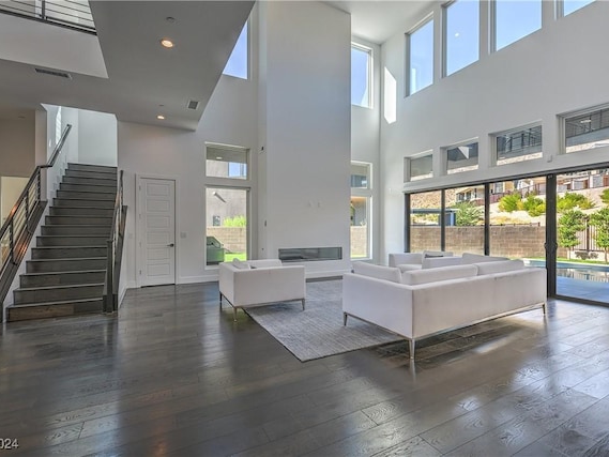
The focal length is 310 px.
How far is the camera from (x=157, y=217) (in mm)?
6750

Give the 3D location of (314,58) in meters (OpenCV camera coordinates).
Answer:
(0.24, -4.27, 7.90)

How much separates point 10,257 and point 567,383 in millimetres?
6857

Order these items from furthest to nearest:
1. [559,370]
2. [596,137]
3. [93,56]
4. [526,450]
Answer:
[596,137] → [93,56] → [559,370] → [526,450]

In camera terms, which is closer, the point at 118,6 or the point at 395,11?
the point at 118,6

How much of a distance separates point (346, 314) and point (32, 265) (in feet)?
16.4

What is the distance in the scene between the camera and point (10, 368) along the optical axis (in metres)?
2.81

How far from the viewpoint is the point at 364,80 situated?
9876 mm

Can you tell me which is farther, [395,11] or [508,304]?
[395,11]

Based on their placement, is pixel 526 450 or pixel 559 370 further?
pixel 559 370

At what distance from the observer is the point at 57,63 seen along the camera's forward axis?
13.6 feet

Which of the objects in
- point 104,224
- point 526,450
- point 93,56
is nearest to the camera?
point 526,450

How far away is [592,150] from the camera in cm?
512

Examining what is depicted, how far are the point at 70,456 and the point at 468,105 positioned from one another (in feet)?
27.6

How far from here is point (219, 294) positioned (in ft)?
18.2

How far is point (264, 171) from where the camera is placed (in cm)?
737

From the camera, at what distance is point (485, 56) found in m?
6.81

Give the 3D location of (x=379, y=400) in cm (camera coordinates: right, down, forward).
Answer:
(56, 128, 234)

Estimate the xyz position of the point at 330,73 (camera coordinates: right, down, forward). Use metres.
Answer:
(0.66, -3.99, 8.10)

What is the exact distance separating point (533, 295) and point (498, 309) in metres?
0.88

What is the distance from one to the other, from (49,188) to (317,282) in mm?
5741

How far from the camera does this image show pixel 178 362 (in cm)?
297

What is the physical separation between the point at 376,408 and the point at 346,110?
7.50 meters
